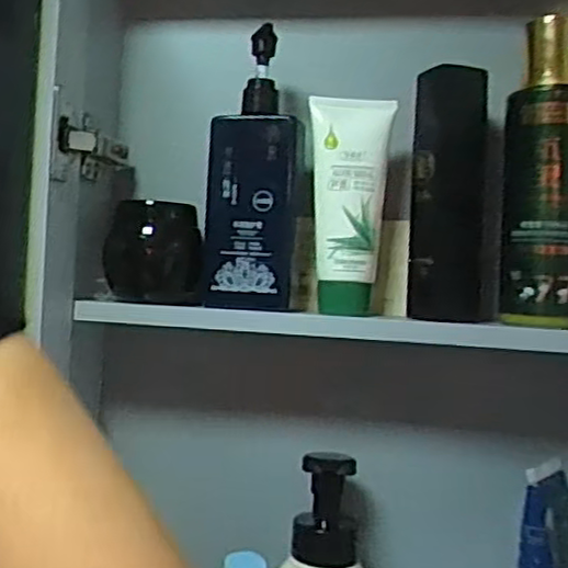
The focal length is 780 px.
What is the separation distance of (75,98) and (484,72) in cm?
27.4

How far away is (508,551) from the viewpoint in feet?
1.688

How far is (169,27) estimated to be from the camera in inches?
22.59

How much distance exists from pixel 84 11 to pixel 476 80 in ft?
0.882

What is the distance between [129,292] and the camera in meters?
0.533

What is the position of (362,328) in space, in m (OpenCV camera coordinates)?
(0.049, 0.028, 0.490)

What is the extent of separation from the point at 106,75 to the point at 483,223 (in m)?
0.296

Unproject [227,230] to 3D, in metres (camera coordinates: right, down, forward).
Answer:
(-0.038, -0.036, 0.526)

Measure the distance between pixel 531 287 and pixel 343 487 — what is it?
0.592 feet

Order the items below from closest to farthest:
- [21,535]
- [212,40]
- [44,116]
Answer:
[21,535] → [44,116] → [212,40]

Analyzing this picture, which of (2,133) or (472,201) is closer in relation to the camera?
(472,201)

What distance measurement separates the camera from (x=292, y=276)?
525 millimetres

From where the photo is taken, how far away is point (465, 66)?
527mm

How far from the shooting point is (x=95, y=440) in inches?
9.33

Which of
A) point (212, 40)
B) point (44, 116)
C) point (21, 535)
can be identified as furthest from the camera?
point (212, 40)

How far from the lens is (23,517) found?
210 mm

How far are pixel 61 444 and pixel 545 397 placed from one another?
0.435 m

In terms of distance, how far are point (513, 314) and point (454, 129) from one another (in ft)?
0.421

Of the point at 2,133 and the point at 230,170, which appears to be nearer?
the point at 230,170

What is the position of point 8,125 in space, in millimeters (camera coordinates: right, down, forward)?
(-210, -120, 581)

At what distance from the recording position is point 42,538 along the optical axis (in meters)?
0.210

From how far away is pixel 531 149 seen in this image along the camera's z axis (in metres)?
0.492

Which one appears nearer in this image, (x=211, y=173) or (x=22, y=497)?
(x=22, y=497)
